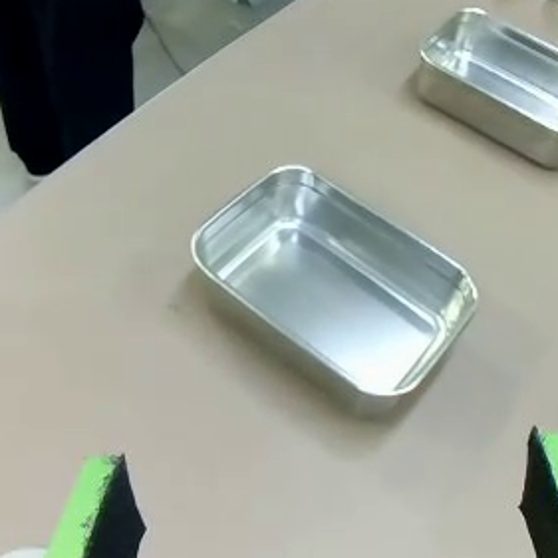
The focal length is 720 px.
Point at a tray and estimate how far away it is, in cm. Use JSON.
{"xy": [346, 290], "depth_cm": 54.8}
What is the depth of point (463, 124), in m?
0.690
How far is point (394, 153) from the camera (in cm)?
64.9
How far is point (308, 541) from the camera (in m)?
0.428
